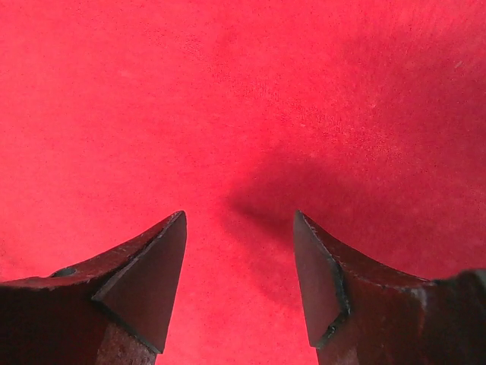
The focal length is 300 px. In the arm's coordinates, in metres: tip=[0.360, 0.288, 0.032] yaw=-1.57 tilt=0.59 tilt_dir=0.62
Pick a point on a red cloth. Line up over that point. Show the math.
Red cloth: at (238, 114)
Spot straight below the gripper: (250, 204)
Gap right in the picture ≈ -0.005 m
Gap up in the picture ≈ 0.048 m
Picture right, in the arm's axes = (cos(yaw), sin(yaw)) = (cos(-1.57), sin(-1.57)) = (0.001, -1.000)
Picture up, in the arm's axes = (-sin(yaw), cos(yaw)) = (1.000, 0.001)
Move = gap right × picture right + gap up × picture up = -0.005 × (0.001, -1.000) + 0.048 × (1.000, 0.001) = (0.048, 0.005) m
New position = tip + move = (0.360, 0.288) + (0.048, 0.005) = (0.408, 0.293) m
Distance to move = √(0.048² + 0.005²) = 0.048 m
Lined up before moving (within 0.02 m)? 0.048 ≥ 0.02, so no
